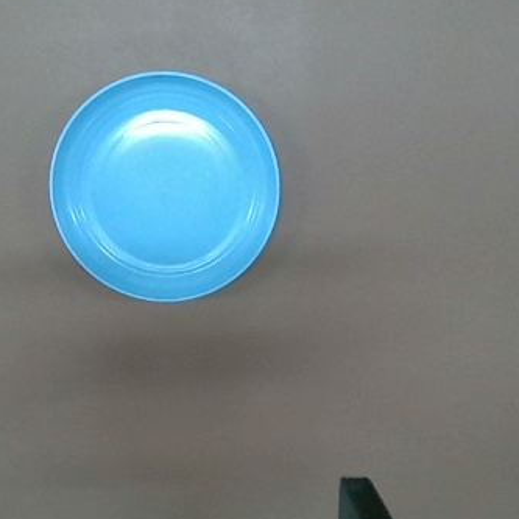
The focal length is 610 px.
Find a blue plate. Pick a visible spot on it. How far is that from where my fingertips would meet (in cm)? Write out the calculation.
Where the fingertips would meet: at (163, 490), depth ≈ 16.4 cm
Blue plate: at (162, 165), depth ≈ 53.3 cm
Forward = object depth − fingertip depth = 53.3 − 16.4 = 36.9 cm
Right of the fingertips ≈ -2.3 cm
Down from the fingertips ≈ -14.7 cm
Total distance = √(forward² + right² + down²) = √(36.9² + (-2.3)² + (-14.7)²) = 39.8 cm
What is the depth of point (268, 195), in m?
0.526
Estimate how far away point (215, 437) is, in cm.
59.5
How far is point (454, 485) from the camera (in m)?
0.611
